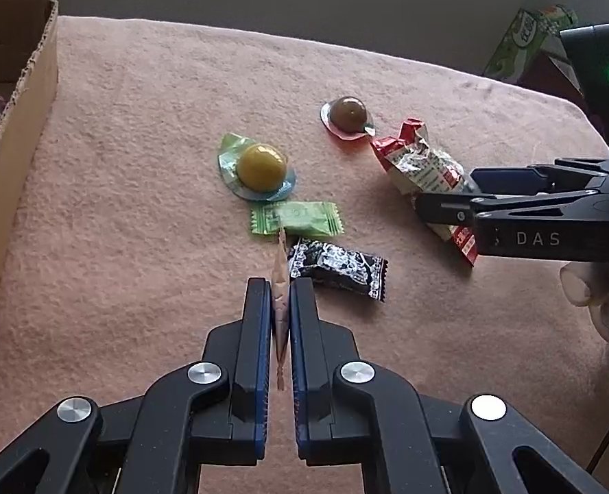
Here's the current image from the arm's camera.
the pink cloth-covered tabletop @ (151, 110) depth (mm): 236
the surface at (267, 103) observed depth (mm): 275
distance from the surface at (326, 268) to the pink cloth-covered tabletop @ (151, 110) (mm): 144
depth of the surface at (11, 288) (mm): 150
